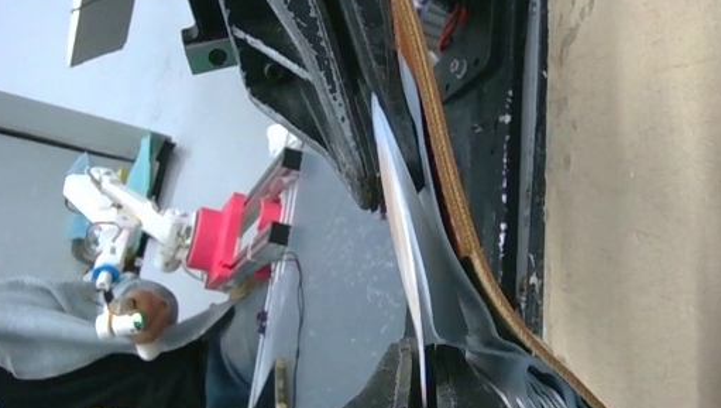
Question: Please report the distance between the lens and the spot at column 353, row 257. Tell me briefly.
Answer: It's 567 millimetres away.

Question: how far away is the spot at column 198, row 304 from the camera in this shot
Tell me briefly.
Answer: The camera is 1290 millimetres from the spot at column 198, row 304.

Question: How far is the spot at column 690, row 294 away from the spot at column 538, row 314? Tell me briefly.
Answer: Approximately 95 millimetres.

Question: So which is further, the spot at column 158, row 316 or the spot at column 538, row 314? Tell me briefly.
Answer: Looks like the spot at column 158, row 316.

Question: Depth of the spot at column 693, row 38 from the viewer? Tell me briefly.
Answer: 242 millimetres from the camera.

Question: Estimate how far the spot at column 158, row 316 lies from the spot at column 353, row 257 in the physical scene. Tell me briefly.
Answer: roughly 681 millimetres

